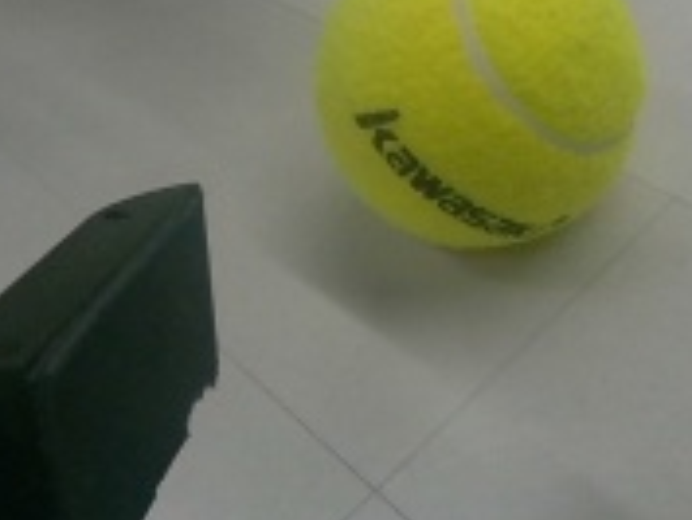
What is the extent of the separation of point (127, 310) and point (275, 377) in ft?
0.322

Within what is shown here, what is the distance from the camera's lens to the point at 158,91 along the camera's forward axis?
252mm

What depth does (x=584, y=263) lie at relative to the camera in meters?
0.179

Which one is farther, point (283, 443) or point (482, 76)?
point (283, 443)

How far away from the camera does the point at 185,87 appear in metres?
0.250

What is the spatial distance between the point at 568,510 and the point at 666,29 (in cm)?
14.6

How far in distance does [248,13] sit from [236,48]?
0.019 m

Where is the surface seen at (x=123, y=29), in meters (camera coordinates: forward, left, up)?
(0.279, 0.070, 0.074)

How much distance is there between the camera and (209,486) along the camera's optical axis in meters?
0.163

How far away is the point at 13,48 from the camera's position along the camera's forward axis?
0.923ft

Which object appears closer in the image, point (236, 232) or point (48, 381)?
point (48, 381)

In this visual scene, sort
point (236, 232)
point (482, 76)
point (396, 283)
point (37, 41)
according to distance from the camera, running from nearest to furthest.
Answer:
point (482, 76) < point (396, 283) < point (236, 232) < point (37, 41)

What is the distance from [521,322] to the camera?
17.2 cm

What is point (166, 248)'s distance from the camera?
88 millimetres

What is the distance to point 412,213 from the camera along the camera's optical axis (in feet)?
0.527

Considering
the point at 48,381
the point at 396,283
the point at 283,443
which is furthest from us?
the point at 396,283

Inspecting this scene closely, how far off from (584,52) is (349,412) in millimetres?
80

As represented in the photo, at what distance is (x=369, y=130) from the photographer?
0.505 ft

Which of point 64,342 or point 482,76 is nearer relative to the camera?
point 64,342

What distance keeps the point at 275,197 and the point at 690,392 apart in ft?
0.352

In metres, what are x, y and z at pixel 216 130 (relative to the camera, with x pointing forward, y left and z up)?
(0.235, 0.034, 0.035)

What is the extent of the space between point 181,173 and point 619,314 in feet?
0.384

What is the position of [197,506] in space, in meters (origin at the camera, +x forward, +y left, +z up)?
(0.161, 0.026, -0.044)
